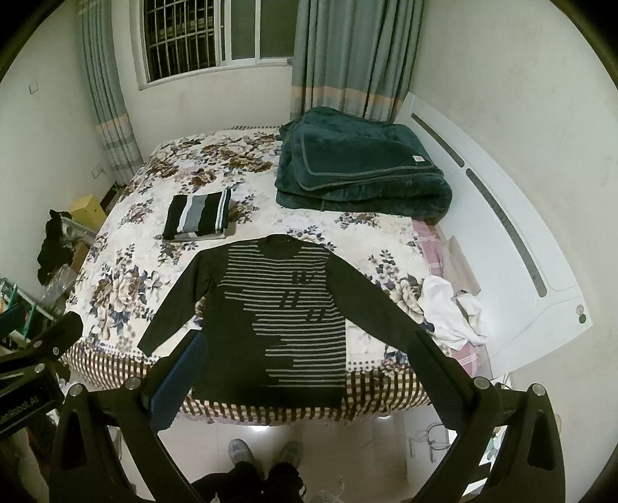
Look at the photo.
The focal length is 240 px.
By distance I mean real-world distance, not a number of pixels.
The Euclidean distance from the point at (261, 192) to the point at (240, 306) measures 59 cm.
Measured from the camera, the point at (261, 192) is 111 cm away.
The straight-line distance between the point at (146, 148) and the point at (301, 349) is 219 cm.
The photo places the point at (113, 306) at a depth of 70 cm.
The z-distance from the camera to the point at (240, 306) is 76 cm.
